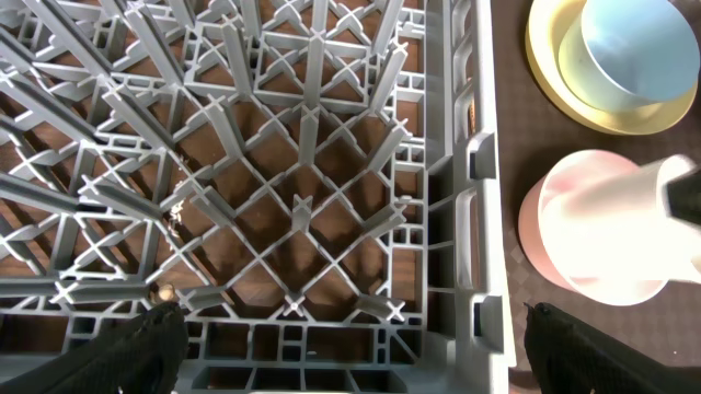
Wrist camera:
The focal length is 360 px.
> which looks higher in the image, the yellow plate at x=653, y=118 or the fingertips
The yellow plate at x=653, y=118
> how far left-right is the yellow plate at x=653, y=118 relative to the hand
Right 29.1 centimeters
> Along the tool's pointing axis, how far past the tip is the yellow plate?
Approx. 27.0 centimeters
